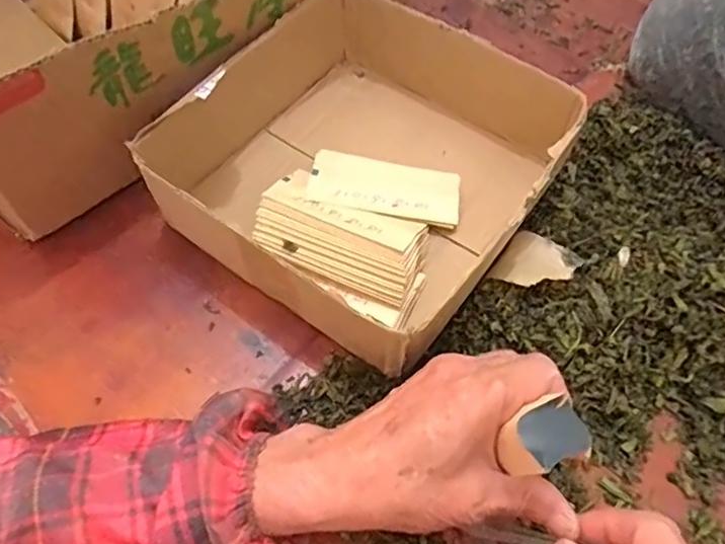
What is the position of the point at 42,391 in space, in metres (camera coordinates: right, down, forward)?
(-0.203, 0.076, 0.377)

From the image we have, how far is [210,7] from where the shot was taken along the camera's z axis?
1.242 ft

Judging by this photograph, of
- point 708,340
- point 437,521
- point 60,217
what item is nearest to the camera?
point 437,521

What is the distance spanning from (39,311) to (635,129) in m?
0.462

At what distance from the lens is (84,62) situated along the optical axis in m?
0.343

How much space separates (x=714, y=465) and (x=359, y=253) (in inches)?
10.11

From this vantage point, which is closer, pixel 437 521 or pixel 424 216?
pixel 437 521

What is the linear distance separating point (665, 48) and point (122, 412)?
1.601 ft

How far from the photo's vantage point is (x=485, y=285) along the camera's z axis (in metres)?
0.379

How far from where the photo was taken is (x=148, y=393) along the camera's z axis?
0.377m

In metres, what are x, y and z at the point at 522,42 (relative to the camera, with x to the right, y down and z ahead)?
(0.147, -0.210, 0.531)

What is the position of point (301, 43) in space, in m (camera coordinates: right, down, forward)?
(-0.046, -0.174, 0.445)

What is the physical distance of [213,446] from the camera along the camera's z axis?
0.280 meters

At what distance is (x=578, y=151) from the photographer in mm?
455

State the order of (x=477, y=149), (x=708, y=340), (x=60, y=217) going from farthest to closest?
(x=477, y=149) > (x=60, y=217) > (x=708, y=340)

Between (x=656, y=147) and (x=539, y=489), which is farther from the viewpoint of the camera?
(x=656, y=147)

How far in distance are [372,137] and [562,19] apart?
23.4cm

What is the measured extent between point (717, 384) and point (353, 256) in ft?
0.796

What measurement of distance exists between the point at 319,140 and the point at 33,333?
0.247 metres

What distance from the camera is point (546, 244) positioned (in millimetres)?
387

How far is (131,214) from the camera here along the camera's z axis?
1.448 feet

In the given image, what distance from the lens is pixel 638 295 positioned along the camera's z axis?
36.8 centimetres

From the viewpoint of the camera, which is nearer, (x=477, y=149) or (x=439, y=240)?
(x=439, y=240)
